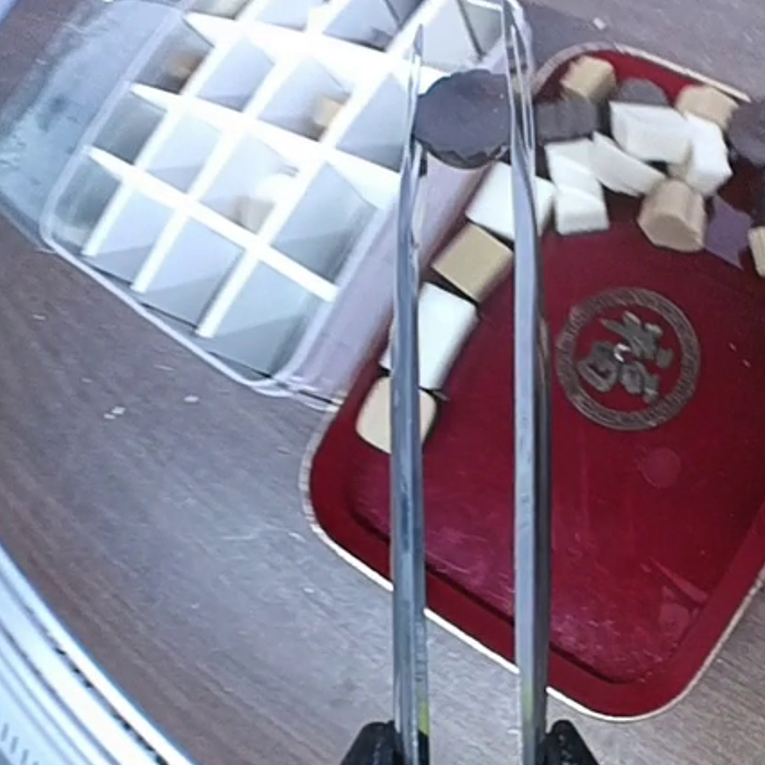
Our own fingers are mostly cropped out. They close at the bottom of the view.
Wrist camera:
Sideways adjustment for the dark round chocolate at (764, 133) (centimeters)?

I'd say 11.4 centimeters to the right.

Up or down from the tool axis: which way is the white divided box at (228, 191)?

The gripper should go up.

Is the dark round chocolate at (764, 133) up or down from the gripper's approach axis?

The gripper should go up.

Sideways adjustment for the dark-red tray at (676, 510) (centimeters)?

I'd say 7.8 centimeters to the right.

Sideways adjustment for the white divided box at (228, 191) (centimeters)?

I'd say 10.1 centimeters to the left.

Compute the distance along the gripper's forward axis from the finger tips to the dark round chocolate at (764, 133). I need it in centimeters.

Roughly 16.0 centimeters.

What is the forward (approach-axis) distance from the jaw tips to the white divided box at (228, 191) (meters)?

It's 0.192 meters.

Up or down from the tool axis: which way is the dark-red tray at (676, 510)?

Go down.

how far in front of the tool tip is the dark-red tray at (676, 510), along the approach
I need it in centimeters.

Roughly 12.1 centimeters.

